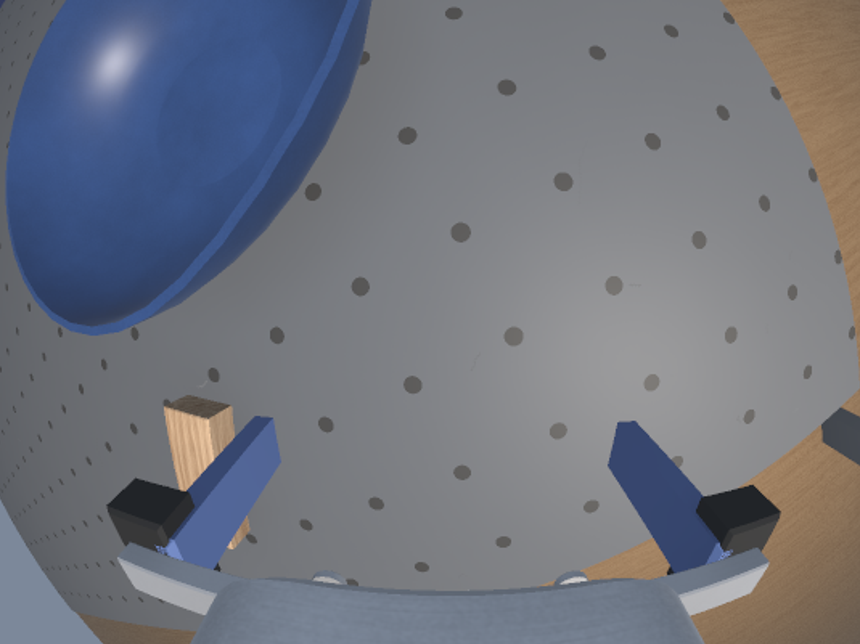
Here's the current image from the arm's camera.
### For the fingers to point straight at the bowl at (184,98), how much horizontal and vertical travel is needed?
Move 12.7 centimetres to the left and 13.6 centimetres up.

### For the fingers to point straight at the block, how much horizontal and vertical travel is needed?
Move 10.9 centimetres to the left and 2.4 centimetres down.

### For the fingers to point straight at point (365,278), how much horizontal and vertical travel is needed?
Move 3.0 centimetres to the left and 4.3 centimetres up.

